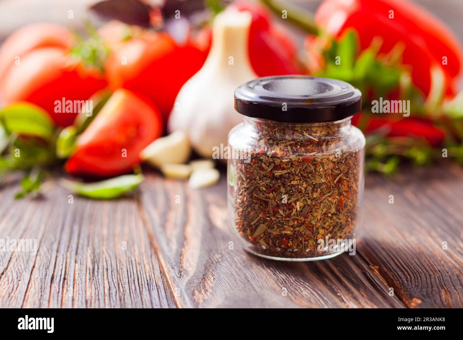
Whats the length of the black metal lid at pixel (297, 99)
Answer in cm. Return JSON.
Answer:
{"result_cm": 5.1}
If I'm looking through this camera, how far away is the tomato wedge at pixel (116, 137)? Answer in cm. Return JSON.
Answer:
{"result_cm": 43.5}
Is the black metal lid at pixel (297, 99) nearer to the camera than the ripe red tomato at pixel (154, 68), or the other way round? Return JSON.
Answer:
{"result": "black metal lid"}
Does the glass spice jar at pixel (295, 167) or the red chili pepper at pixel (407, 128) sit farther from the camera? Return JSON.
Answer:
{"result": "red chili pepper"}
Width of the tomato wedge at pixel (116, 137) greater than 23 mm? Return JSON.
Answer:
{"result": true}
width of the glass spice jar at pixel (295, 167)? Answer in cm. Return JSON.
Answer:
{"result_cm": 5.6}
